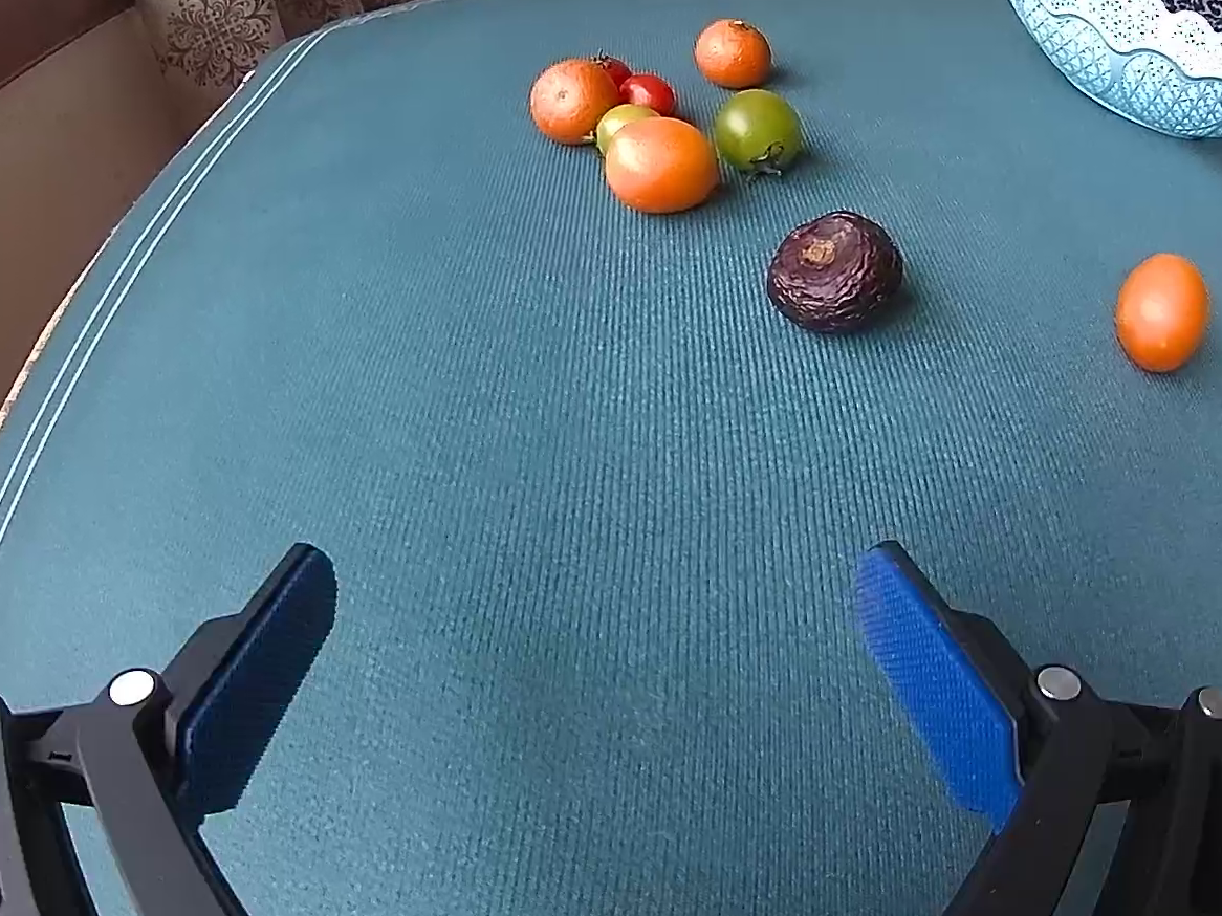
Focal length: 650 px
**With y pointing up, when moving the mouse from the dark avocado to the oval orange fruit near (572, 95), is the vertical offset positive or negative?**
positive

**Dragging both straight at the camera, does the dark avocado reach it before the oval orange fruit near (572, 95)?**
yes

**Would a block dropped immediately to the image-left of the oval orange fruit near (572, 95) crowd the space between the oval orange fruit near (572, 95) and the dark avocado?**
no

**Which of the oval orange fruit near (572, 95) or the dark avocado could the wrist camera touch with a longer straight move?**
the oval orange fruit

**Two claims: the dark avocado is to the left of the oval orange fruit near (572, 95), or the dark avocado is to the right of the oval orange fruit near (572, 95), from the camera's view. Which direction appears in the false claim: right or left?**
left

